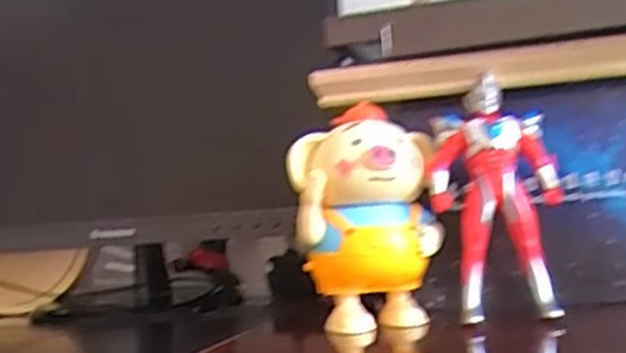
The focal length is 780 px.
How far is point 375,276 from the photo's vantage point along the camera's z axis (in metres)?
0.52

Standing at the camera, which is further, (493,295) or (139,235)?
(139,235)

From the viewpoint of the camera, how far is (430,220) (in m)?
0.55

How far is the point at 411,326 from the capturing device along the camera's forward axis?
542 mm

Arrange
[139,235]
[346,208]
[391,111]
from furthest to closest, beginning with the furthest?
[139,235]
[391,111]
[346,208]

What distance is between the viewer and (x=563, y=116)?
0.58 metres

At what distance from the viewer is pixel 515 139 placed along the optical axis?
0.54 metres

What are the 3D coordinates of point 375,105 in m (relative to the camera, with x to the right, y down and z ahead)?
(0.048, -0.055, 0.593)

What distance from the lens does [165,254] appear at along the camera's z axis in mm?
842

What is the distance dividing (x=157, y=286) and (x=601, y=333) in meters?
0.50

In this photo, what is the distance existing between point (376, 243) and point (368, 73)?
136 millimetres

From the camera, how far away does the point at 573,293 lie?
0.58 metres

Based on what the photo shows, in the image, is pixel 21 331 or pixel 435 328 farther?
pixel 21 331

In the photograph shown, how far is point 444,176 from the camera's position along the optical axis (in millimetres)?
541

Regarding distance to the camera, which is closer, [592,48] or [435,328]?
[592,48]

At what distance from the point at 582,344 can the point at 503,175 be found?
15.4 cm

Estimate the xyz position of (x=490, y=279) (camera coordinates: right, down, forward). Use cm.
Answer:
(14.3, 8.3, 61.8)

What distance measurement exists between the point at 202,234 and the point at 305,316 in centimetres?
15.4

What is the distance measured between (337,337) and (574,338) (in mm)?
184

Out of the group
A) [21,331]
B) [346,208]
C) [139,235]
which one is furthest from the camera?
[21,331]

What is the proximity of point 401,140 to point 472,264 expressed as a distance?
0.317ft

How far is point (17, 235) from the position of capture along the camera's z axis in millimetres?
801

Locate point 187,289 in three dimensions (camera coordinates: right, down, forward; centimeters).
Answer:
(-14.1, 12.7, 87.8)
